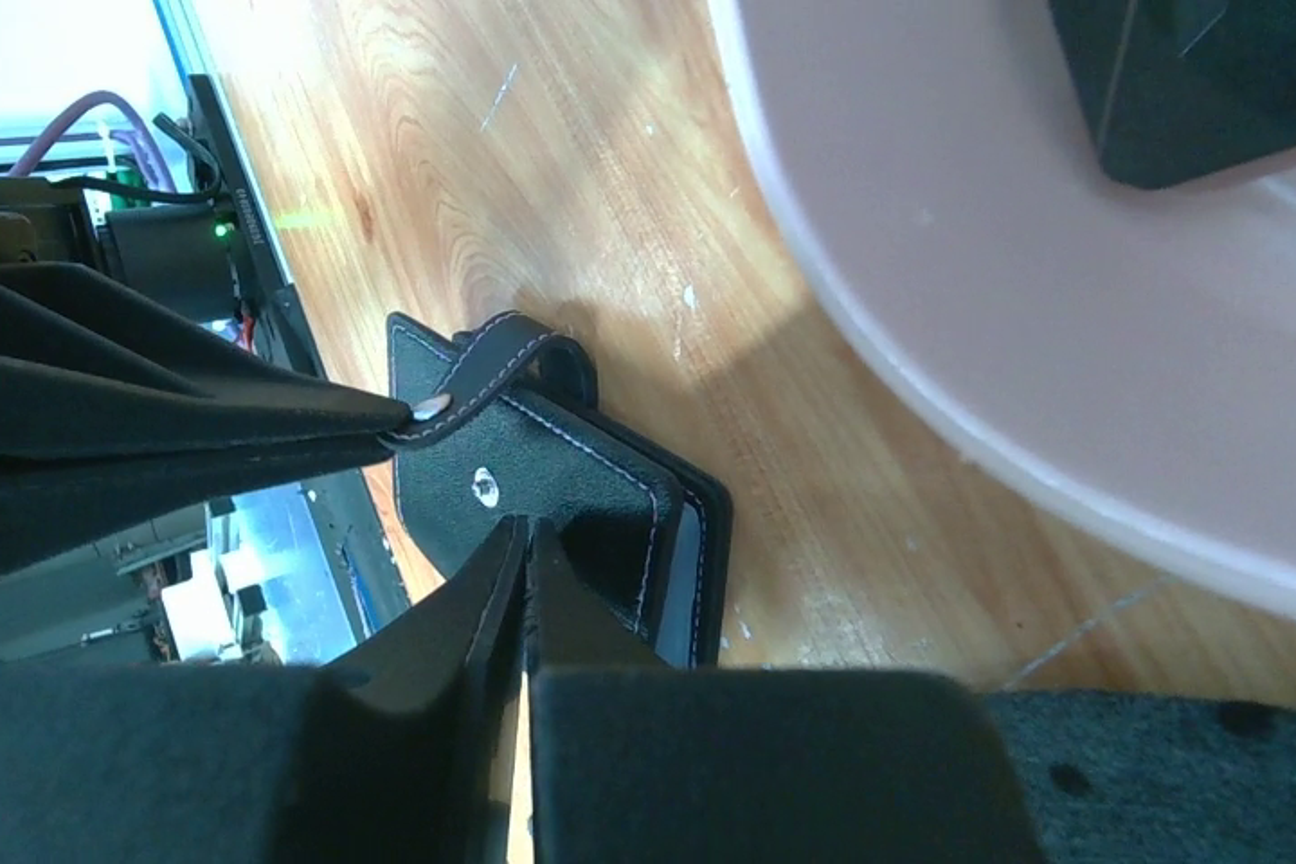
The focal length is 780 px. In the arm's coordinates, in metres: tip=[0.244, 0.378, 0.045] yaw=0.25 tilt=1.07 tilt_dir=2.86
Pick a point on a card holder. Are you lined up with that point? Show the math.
Card holder: at (539, 458)
Going straight down, the gripper lands at: (630, 496)
Offset right in the image ≈ -0.002 m
Offset up in the image ≈ 0.014 m
Image right, in the arm's axes = (cos(yaw), sin(yaw)) = (cos(0.25), sin(0.25)) = (0.969, 0.247)
Image up, in the arm's axes = (-sin(yaw), cos(yaw)) = (-0.247, 0.969)
Move = offset right · image right + offset up · image up = -0.002 · (0.969, 0.247) + 0.014 · (-0.247, 0.969) = (-0.005, 0.013) m
Target = tip + move = (0.244, 0.378) + (-0.005, 0.013) = (0.239, 0.391) m
Distance to move = √((-0.005)² + 0.013²) = 0.014 m
Lined up (within 0.02 m)? 0.014 < 0.02, so yes
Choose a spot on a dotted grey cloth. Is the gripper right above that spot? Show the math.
Dotted grey cloth: at (1165, 782)
Going straight down, the gripper lands at: (630, 496)
Offset right in the image ≈ 0.097 m
Offset up in the image ≈ 0.010 m (measured parallel to the ground, though from here the point appears below the landing spot)
Image right, in the arm's axes = (cos(yaw), sin(yaw)) = (cos(0.25), sin(0.25)) = (0.969, 0.247)
Image up, in the arm's axes = (-sin(yaw), cos(yaw)) = (-0.247, 0.969)
Move = offset right · image right + offset up · image up = 0.097 · (0.969, 0.247) + 0.010 · (-0.247, 0.969) = (0.092, 0.034) m
Target = tip + move = (0.244, 0.378) + (0.092, 0.034) = (0.336, 0.412) m
Distance to move = √(0.092² + 0.034²) = 0.098 m
Lined up (within 0.02 m)? 0.098 ≥ 0.02, so no
